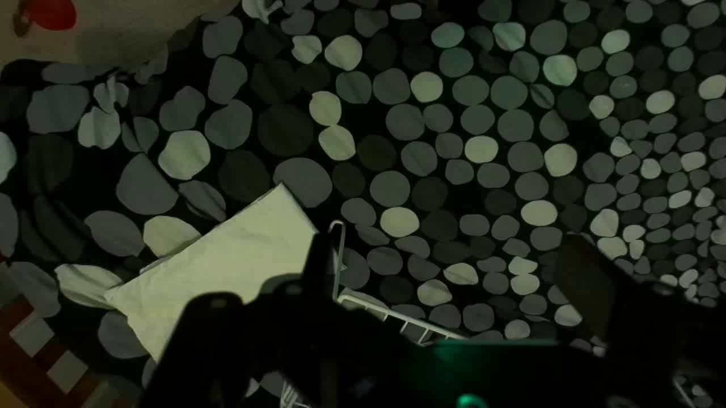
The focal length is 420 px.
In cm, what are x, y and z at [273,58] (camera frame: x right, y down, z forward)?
(-13.8, -22.2, 62.3)

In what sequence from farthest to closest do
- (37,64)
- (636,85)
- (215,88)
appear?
(37,64) > (215,88) > (636,85)

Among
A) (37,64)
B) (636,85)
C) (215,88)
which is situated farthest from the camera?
(37,64)

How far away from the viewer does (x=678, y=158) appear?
584 mm

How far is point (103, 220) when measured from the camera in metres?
0.669

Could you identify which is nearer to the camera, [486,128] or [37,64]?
[486,128]

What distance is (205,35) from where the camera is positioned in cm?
66.0

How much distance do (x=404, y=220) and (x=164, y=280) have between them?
392mm

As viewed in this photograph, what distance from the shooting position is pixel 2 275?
2.396ft

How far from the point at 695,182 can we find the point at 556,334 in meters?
0.320

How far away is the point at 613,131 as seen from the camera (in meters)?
0.568

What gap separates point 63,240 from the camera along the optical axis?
2.233ft

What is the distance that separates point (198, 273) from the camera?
65.6 cm

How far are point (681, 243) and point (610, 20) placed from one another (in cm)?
35.5

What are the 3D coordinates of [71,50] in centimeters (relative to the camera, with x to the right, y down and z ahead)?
(-86.9, -45.9, 122.9)

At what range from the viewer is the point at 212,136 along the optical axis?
2.077 ft

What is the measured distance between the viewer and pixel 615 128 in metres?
0.567

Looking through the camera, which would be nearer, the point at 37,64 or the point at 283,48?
the point at 283,48

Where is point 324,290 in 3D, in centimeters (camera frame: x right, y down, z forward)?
(-1.3, 2.6, 12.9)

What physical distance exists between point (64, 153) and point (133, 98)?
5.52 inches

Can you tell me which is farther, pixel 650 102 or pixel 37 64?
pixel 37 64
